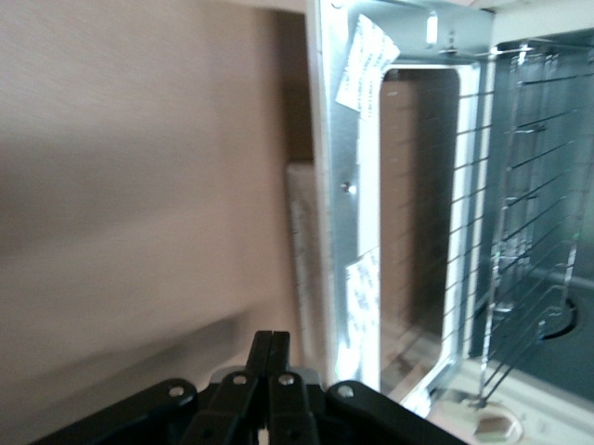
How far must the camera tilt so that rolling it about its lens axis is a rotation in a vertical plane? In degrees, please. 44°.
